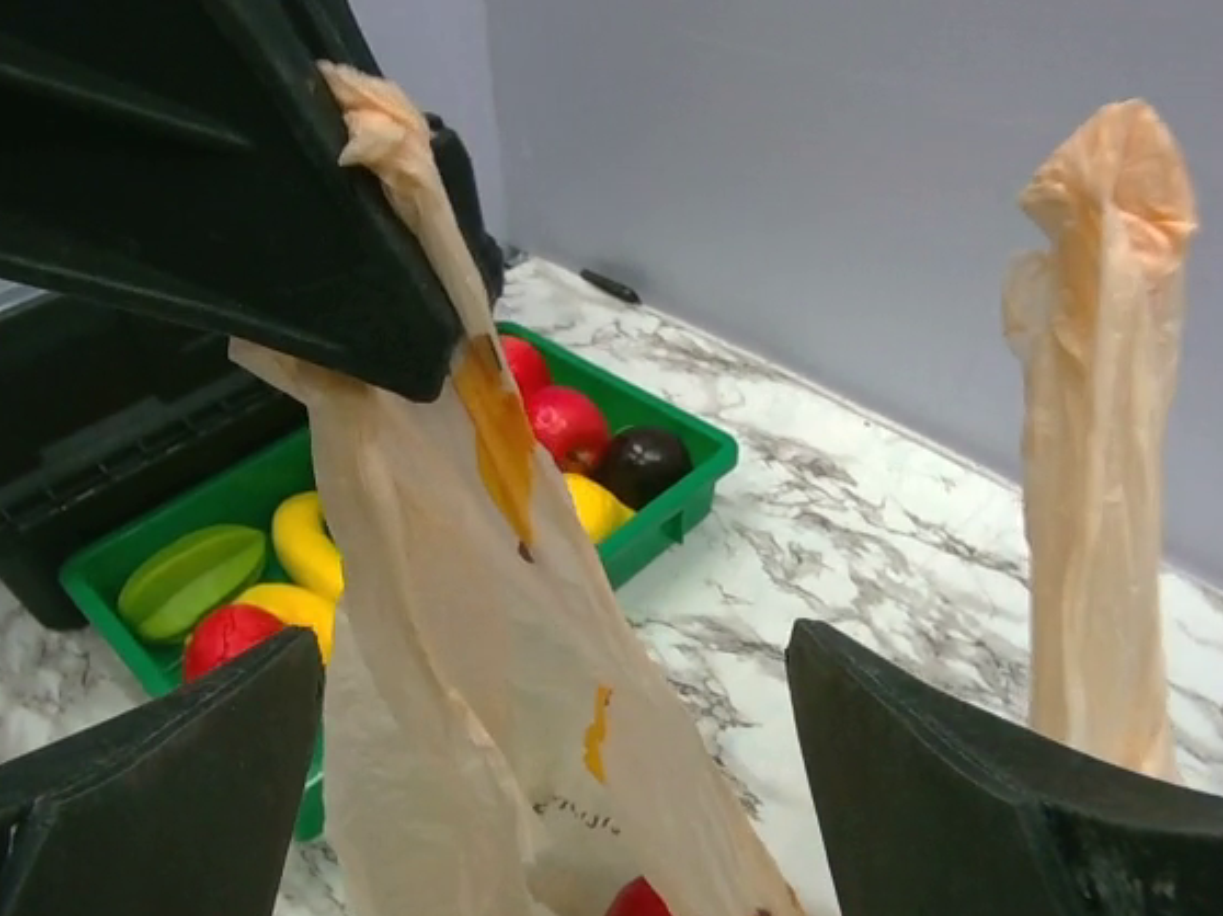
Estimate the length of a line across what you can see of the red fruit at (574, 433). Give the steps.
Physical span ≈ 6.2 cm
Opposite edges: (541, 391), (597, 461)
Span in the image = √((597 - 541)² + (461 - 391)²) = 90 px
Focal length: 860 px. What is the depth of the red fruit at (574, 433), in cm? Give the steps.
Depth = focal length × physical span / span in the image = 860 × 6.2 / 90 = 59.2 cm
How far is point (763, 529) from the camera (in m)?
0.603
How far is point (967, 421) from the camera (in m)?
0.641
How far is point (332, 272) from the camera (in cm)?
10.9
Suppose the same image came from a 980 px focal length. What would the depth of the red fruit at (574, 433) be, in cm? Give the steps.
Depth = focal length × physical span / span in the image = 980 × 6.2 / 90 = 67.5 cm
